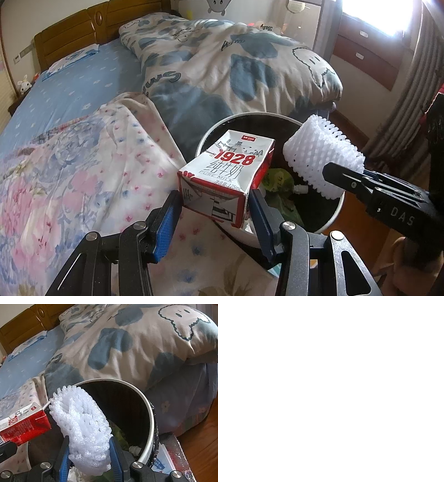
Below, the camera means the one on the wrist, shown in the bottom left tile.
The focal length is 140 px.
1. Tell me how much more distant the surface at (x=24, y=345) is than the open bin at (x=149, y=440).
60.3 inches.
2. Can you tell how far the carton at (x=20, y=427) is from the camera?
5.3 inches.
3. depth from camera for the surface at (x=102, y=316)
22.7 inches.
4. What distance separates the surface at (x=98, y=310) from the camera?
38.0 inches.
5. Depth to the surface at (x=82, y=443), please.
3.9 inches.
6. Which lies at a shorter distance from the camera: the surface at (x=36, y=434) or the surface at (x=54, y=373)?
The surface at (x=36, y=434).
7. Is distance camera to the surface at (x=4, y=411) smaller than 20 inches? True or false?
True.
